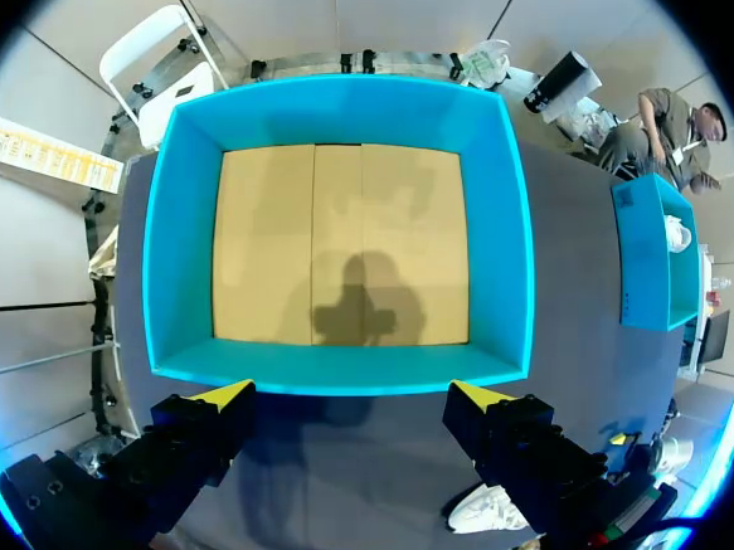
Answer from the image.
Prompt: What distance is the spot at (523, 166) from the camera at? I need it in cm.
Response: That's 36.7 centimeters.

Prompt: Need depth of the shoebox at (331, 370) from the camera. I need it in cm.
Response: The depth is 23.9 centimeters.

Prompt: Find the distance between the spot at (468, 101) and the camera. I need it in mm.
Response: Close to 230 millimeters.

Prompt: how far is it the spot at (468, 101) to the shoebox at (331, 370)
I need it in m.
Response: The distance is about 0.316 meters.

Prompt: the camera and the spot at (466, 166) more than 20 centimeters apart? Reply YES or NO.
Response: YES

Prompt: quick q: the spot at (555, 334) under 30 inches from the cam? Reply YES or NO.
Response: YES

